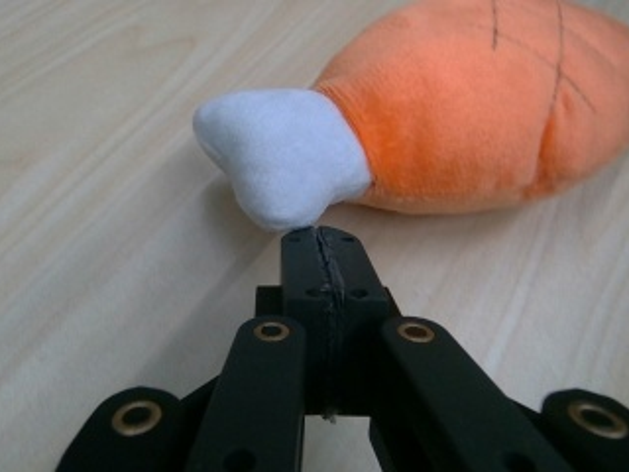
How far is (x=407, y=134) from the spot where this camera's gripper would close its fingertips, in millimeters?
44

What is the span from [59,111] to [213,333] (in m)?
0.099

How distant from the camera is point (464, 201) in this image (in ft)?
0.435

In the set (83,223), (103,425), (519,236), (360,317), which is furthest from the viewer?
(519,236)

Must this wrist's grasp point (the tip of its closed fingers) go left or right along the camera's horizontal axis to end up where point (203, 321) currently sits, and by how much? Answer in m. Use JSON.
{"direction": "left", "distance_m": 0.033}

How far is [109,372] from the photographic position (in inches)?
4.49

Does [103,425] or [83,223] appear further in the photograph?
[83,223]

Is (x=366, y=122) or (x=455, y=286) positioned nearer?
(x=366, y=122)

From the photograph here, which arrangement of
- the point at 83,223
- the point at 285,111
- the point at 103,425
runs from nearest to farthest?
the point at 103,425, the point at 285,111, the point at 83,223

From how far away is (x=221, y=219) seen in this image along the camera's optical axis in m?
0.140

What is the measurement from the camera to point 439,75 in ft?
0.388

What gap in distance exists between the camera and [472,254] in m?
0.151

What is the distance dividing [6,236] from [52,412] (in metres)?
0.056

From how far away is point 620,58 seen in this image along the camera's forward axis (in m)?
0.135

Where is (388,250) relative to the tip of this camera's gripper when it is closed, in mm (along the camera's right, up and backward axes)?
(24, 3, -32)

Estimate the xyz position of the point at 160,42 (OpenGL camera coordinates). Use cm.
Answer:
(-6.3, 7.9, -16.8)

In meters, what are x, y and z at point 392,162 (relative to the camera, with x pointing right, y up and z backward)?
(0.021, 0.021, -0.122)

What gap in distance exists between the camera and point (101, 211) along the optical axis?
0.133 meters

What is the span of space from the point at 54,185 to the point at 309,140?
0.087 metres

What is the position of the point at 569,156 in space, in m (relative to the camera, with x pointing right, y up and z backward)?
(0.072, 0.023, -0.128)

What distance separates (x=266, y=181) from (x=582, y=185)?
0.134 metres

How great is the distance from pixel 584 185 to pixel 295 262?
0.455ft

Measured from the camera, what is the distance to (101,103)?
0.151m

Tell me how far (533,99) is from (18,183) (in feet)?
0.523

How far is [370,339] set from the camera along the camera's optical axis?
7.9 cm

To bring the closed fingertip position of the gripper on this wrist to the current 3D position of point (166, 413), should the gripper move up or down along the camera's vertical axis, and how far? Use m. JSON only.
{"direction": "down", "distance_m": 0.016}

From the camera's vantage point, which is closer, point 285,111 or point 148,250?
point 285,111
